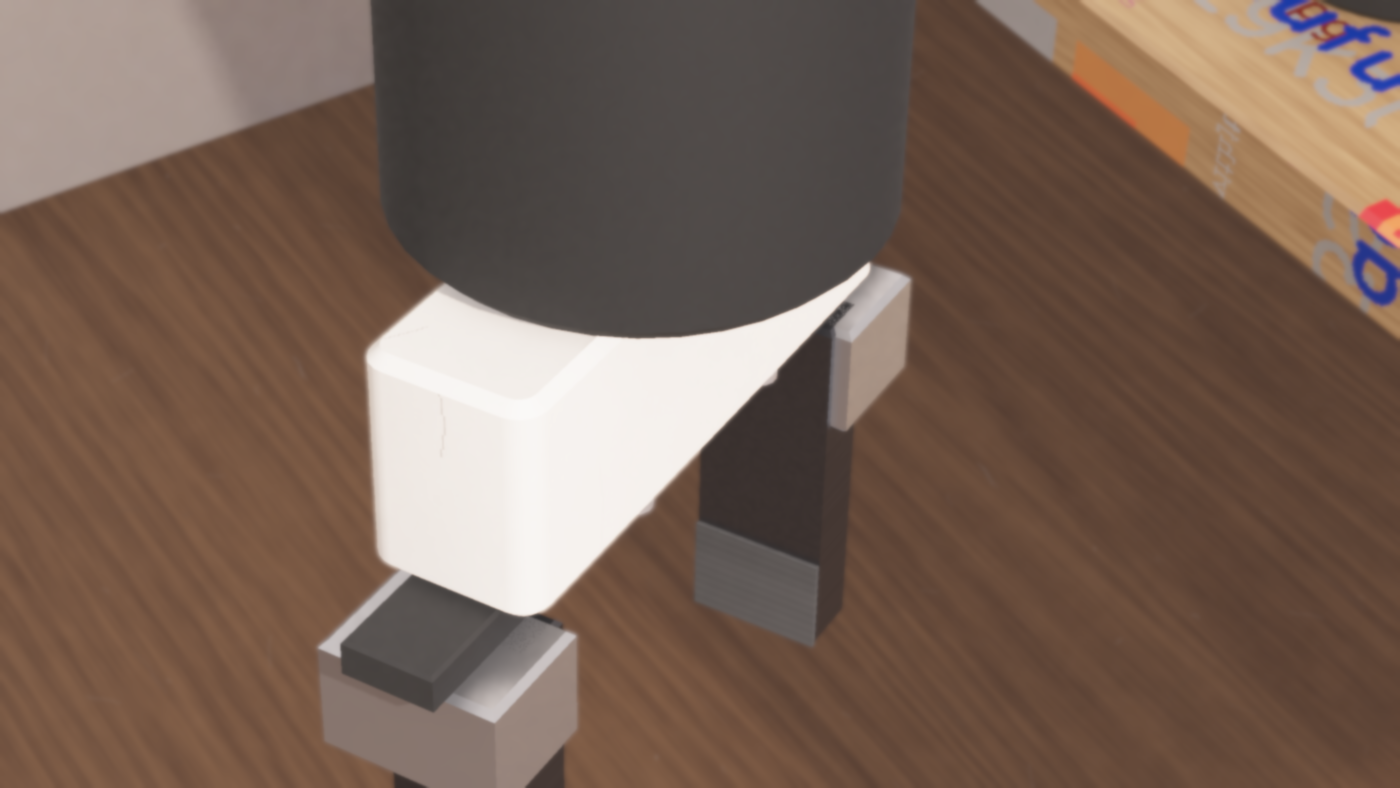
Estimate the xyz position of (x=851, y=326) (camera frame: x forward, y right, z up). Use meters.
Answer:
(0.444, 0.022, 0.010)

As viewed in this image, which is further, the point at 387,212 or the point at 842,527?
the point at 842,527

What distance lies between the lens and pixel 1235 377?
2004 mm

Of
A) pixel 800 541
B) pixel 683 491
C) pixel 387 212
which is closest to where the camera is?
pixel 387 212

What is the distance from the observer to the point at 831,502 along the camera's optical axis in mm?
465

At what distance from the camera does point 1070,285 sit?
81.60 inches

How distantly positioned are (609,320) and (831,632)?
1465 mm

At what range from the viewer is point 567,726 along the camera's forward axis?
39.6 cm

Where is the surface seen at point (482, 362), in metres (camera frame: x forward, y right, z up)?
(0.367, -0.027, 0.004)

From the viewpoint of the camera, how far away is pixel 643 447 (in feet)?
1.28

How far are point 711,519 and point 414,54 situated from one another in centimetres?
13.6

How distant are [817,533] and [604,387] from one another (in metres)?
0.10

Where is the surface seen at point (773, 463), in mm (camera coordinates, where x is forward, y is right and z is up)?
(462, 11, -11)

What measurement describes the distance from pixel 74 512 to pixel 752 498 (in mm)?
1474

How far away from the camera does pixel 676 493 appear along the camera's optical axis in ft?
6.26

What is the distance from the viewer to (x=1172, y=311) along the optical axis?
205.4cm

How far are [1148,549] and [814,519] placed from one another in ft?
4.73

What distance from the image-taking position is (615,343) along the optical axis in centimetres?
37.4

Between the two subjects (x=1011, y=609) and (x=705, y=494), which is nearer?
(x=705, y=494)

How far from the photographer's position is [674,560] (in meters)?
1.86

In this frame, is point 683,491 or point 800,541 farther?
point 683,491

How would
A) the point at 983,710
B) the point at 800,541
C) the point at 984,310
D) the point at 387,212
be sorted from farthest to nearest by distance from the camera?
1. the point at 984,310
2. the point at 983,710
3. the point at 800,541
4. the point at 387,212

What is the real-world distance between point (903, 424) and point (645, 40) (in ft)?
5.34
